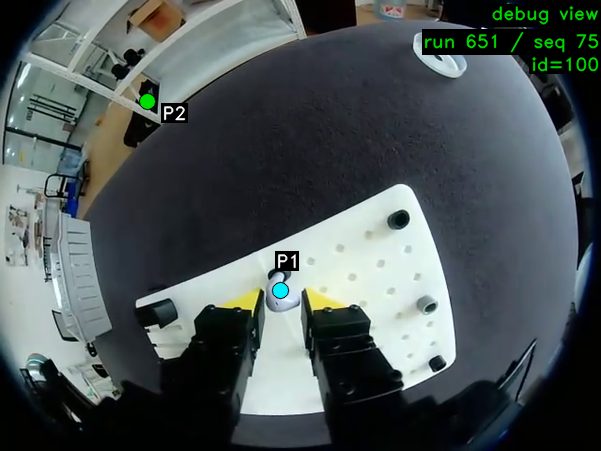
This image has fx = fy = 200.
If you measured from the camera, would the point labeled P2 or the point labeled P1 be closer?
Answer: The point labeled P1.
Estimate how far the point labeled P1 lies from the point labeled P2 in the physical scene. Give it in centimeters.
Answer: 173.1 centimeters.
